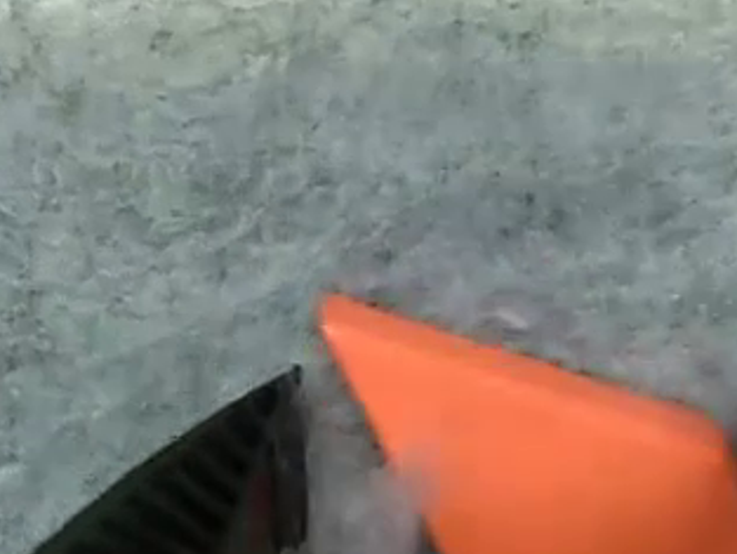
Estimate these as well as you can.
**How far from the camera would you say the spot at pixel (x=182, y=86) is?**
11 cm

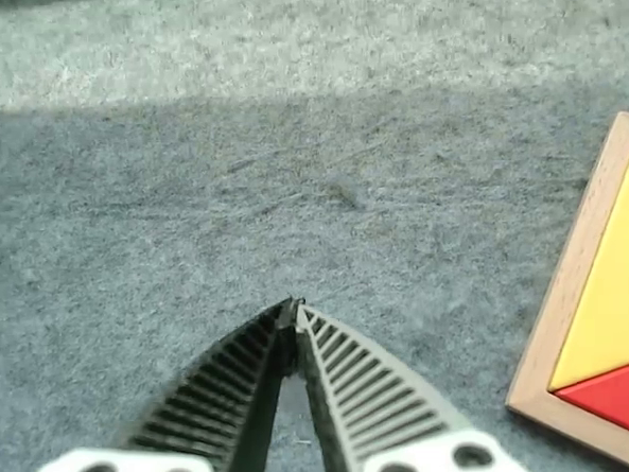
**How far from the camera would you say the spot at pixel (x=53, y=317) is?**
20 cm

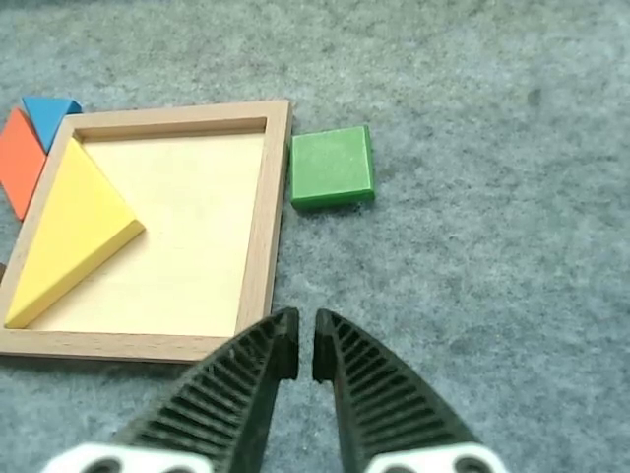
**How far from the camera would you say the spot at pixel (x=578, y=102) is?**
19 cm

